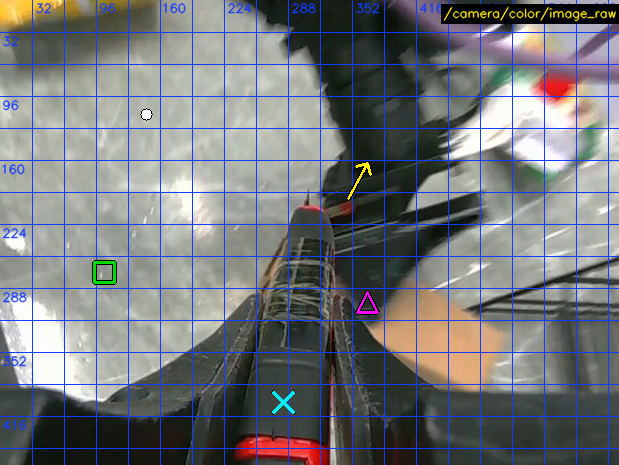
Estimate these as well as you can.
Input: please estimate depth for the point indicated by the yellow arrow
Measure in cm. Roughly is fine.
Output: 30
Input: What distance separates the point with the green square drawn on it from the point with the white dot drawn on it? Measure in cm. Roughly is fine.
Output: 16
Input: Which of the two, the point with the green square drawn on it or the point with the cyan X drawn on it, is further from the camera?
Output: point with the green square drawn on it
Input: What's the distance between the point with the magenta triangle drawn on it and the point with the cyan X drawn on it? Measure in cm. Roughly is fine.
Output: 22
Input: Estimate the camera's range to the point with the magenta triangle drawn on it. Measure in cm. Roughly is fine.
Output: 32
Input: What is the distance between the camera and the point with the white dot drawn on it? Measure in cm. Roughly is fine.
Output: 46
